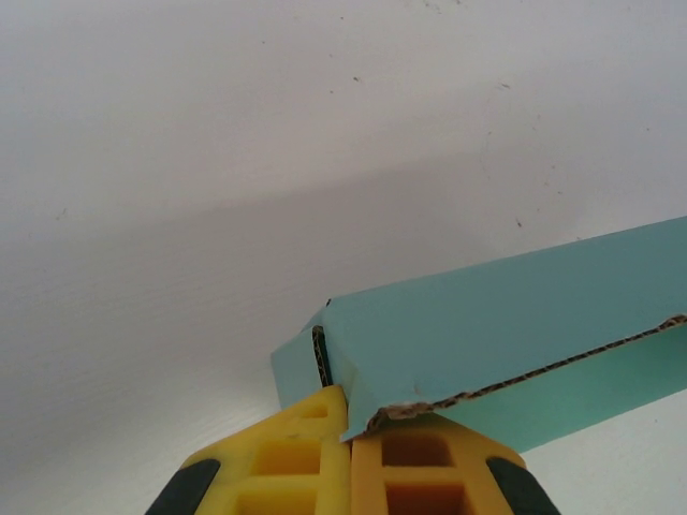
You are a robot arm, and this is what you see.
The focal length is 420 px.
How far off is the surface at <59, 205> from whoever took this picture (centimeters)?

18.3 cm

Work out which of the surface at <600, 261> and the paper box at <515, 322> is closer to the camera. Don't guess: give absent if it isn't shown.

the paper box at <515, 322>

